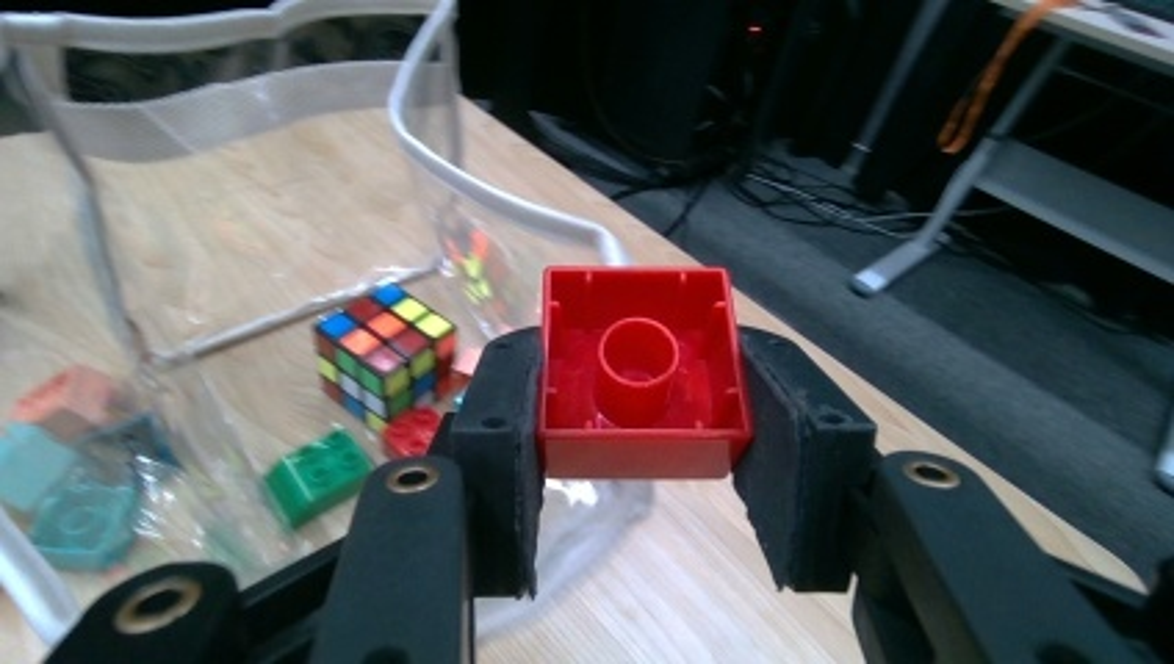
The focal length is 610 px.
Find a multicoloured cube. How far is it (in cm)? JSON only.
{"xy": [386, 338], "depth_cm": 32.8}
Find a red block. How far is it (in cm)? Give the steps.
Pixel: (646, 399)
Edge pixels: (643, 269), (643, 477)
Size in the image = 477 - 269 = 208 px
True size ≈ 3.3 cm
Depth = focal length · true size / size in the image = 610 · 3.3 / 208 = 9.7 cm
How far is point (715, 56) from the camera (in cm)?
157.0
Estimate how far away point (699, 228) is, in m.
1.753
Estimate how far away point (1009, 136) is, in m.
1.584
